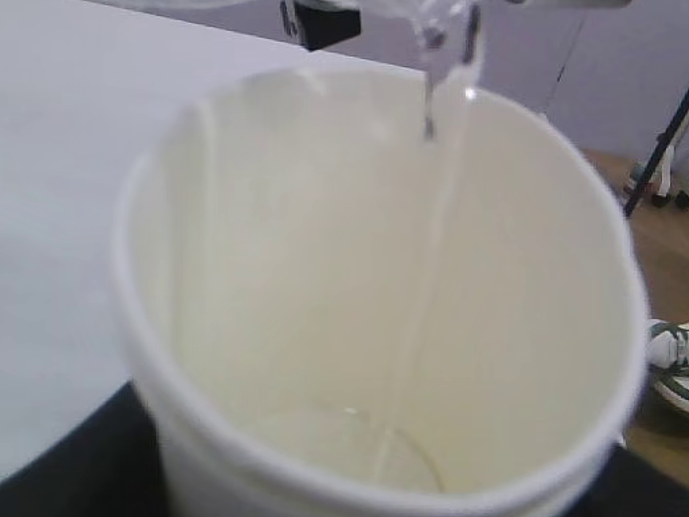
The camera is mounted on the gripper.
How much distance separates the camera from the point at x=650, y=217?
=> ~200.4 cm
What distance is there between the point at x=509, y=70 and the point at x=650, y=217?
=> ~60.3 cm
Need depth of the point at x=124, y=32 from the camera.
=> ~46.1 cm
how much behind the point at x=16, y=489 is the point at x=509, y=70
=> ~194.3 cm
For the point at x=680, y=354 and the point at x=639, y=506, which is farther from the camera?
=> the point at x=680, y=354
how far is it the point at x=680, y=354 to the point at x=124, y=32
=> ~127.1 cm
